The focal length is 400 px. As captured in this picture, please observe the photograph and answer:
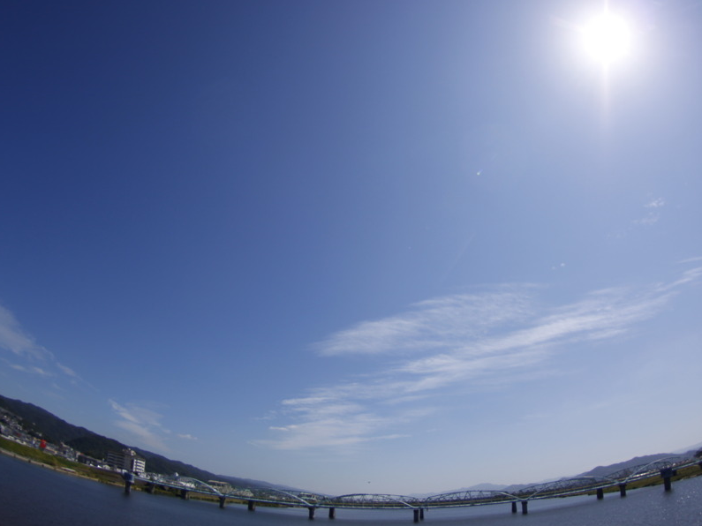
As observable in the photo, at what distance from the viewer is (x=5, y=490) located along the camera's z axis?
2206 inches

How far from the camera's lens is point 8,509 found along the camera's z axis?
43.9 m

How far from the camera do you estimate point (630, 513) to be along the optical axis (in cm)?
5941

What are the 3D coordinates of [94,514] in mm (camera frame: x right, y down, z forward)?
(-33501, 33398, 55758)

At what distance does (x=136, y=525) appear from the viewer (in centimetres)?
5321

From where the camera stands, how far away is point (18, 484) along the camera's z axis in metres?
64.7

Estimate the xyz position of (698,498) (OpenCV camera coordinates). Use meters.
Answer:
(54.22, 36.25, 55.93)

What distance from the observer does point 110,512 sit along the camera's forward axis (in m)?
62.3

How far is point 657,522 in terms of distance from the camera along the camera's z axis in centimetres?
4496

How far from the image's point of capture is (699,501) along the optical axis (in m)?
52.2

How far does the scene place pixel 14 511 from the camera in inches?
1723
